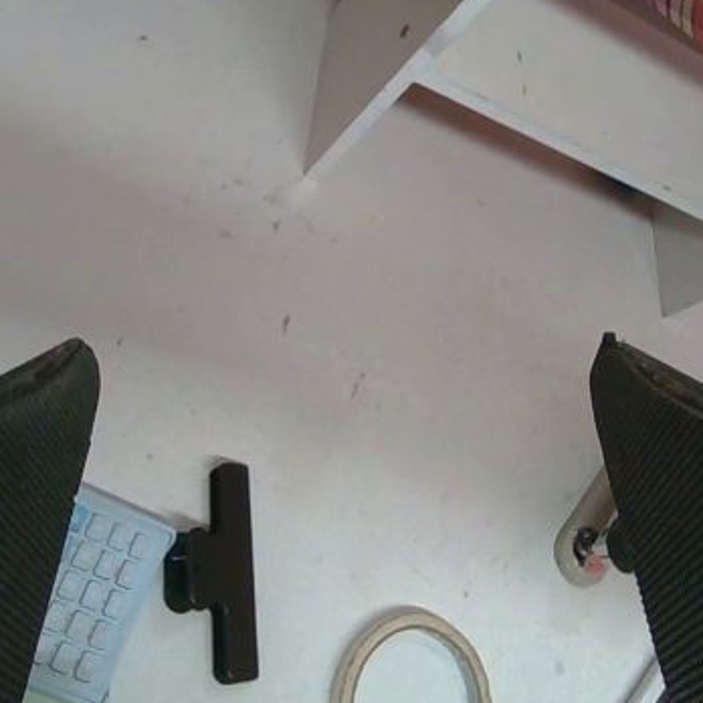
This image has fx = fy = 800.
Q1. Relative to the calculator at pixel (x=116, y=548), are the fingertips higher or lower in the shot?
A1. higher

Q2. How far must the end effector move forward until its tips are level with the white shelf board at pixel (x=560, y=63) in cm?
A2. 32.3 centimetres

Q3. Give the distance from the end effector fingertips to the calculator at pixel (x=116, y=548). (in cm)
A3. 25.3 centimetres

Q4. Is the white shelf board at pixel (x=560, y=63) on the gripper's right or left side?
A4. right

